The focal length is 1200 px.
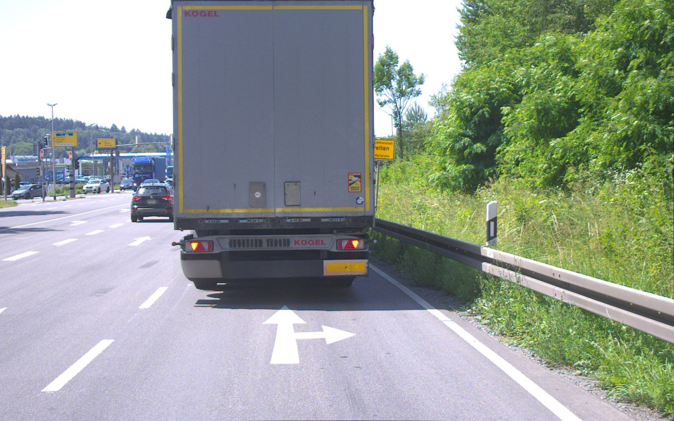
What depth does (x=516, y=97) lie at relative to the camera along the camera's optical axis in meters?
36.9

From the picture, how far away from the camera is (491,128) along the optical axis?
122 feet

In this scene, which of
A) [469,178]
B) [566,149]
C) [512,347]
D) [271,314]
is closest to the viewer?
[512,347]

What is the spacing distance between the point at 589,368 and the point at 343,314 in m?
5.18

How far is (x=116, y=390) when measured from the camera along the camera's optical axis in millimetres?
9014

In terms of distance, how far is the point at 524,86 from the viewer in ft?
121

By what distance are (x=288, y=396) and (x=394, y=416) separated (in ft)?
3.79

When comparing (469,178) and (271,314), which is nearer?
(271,314)

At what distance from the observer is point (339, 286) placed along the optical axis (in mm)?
17964

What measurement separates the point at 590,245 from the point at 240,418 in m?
13.5

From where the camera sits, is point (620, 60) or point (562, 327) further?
point (620, 60)

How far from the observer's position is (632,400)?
8.38 metres

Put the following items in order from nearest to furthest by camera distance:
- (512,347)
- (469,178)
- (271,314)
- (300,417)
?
(300,417) → (512,347) → (271,314) → (469,178)

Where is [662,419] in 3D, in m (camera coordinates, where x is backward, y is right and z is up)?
(-7.95, 2.17, -1.40)

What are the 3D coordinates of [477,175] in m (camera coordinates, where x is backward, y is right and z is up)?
(-37.02, 4.39, 0.95)

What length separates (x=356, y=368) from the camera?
1008 centimetres

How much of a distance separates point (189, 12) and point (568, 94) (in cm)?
1575

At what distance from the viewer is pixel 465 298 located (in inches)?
637

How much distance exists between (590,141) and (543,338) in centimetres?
1797

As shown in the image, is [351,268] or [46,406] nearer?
[46,406]

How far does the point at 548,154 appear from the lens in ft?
110

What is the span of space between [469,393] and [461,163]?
97.0ft

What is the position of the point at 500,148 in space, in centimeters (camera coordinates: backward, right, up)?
(-3712, 511, 178)
